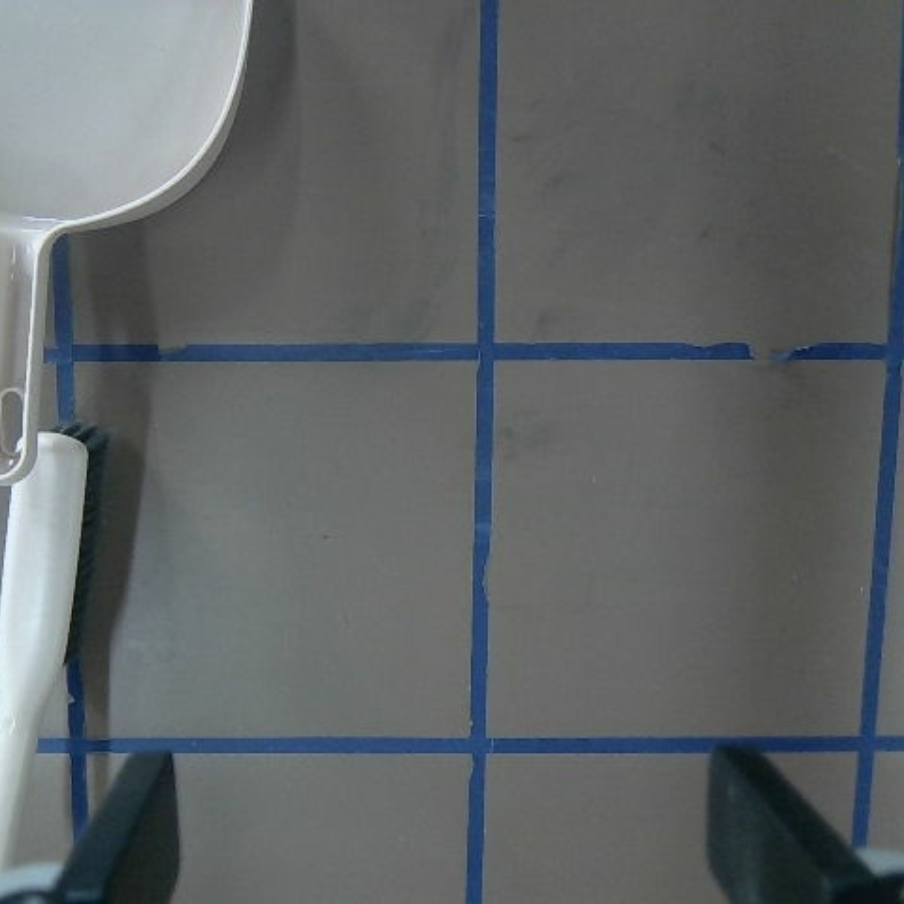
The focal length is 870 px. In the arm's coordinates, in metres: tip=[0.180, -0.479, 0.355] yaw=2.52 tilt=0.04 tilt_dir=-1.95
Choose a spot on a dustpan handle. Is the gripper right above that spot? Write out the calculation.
Dustpan handle: at (6, 375)
Spot straight below the gripper: (402, 518)
Error right in the picture ≈ -0.196 m
Error up in the picture ≈ 0.085 m
Picture right, in the arm's axes = (cos(yaw), sin(yaw)) = (cos(2.52), sin(2.52)) = (-0.813, 0.582)
Picture up, in the arm's axes = (-sin(yaw), cos(yaw)) = (-0.582, -0.813)
Move = error right × picture right + error up × picture up = -0.196 × (-0.813, 0.582) + 0.085 × (-0.582, -0.813) = (0.110, -0.183) m
Target = tip + move = (0.180, -0.479) + (0.110, -0.183) = (0.290, -0.662) m
Length of the move = √(0.110² + (-0.183)²) = 0.214 m
Lined up (within 0.02 m)? 0.214 ≥ 0.02, so no
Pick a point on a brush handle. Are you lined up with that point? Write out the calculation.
Brush handle: at (49, 500)
Spot straight below the gripper: (402, 518)
Error right in the picture ≈ -0.187 m
Error up in the picture ≈ 0.020 m
Picture right, in the arm's axes = (cos(yaw), sin(yaw)) = (cos(2.52), sin(2.52)) = (-0.813, 0.582)
Picture up, in the arm's axes = (-sin(yaw), cos(yaw)) = (-0.582, -0.813)
Move = error right × picture right + error up × picture up = -0.187 × (-0.813, 0.582) + 0.020 × (-0.582, -0.813) = (0.140, -0.125) m
Target = tip + move = (0.180, -0.479) + (0.140, -0.125) = (0.320, -0.604) m
Length of the move = √(0.140² + (-0.125)²) = 0.188 m
Lined up (within 0.02 m)? 0.188 ≥ 0.02, so no
